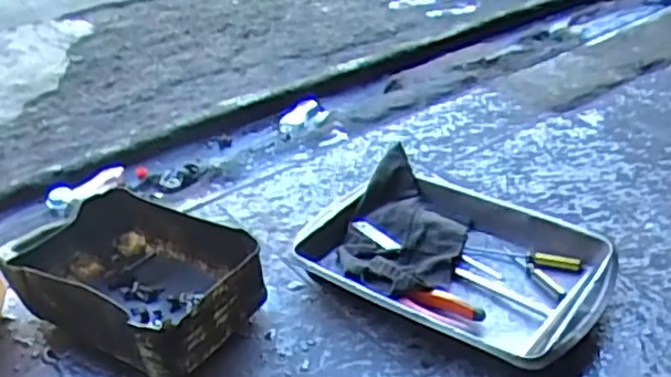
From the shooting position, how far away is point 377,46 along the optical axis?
1.570m

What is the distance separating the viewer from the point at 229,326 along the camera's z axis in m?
0.745

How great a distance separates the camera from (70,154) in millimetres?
1272

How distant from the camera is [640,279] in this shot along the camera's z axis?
0.795 metres

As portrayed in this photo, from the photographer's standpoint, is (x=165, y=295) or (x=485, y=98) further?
(x=485, y=98)

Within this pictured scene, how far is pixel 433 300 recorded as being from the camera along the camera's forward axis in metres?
0.767

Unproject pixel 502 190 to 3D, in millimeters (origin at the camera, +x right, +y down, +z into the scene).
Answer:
(239, 3, 962)

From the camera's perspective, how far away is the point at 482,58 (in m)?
1.436

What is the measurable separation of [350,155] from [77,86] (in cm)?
82.4

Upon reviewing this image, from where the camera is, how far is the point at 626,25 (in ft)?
5.060

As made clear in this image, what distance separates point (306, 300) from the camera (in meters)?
0.817

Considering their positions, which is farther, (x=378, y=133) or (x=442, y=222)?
(x=378, y=133)

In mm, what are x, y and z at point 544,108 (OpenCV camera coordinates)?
(361, -137, 1160)

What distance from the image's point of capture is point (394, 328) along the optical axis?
2.472ft

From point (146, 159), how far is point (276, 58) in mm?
509

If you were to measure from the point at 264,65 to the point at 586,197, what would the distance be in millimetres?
874

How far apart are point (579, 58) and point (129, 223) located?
3.085 feet

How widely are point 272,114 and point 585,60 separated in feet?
2.084

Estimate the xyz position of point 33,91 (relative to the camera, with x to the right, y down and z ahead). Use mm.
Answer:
(-706, -228, 1579)

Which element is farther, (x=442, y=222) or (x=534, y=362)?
(x=442, y=222)

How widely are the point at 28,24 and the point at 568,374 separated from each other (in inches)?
72.34

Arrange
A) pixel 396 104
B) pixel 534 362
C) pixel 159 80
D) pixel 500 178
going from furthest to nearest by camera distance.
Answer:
pixel 159 80
pixel 396 104
pixel 500 178
pixel 534 362

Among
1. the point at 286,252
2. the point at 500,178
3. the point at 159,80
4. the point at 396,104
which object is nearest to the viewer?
the point at 286,252
